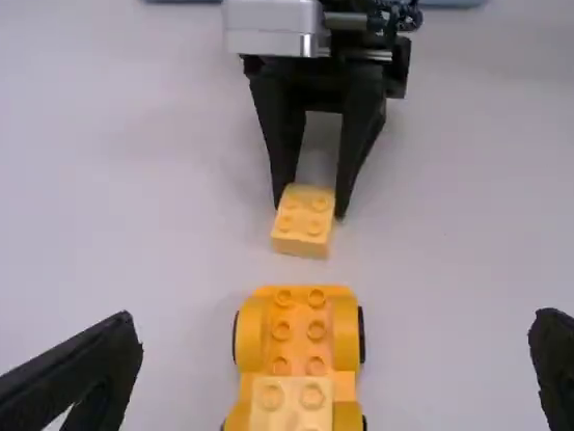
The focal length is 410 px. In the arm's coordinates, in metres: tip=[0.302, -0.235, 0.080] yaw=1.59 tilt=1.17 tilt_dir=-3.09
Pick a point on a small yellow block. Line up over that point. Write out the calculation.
Small yellow block: at (305, 213)
Spot straight below the gripper: (354, 412)
Gap right in the image ≈ -0.025 m
Gap up in the image ≈ 0.105 m
Image right, in the arm's axes = (cos(yaw), sin(yaw)) = (cos(1.59), sin(1.59)) = (-0.019, 1.000)
Image up, in the arm's axes = (-sin(yaw), cos(yaw)) = (-1.000, -0.019)
Move = gap right × image right + gap up × image up = -0.025 × (-0.019, 1.000) + 0.105 × (-1.000, -0.019) = (-0.105, -0.027) m
Target = tip + move = (0.302, -0.235) + (-0.105, -0.027) = (0.197, -0.262) m
Distance to move = √((-0.105)² + (-0.027)²) = 0.108 m
Already lined up (within 0.02 m)? 0.108 ≥ 0.02, so no
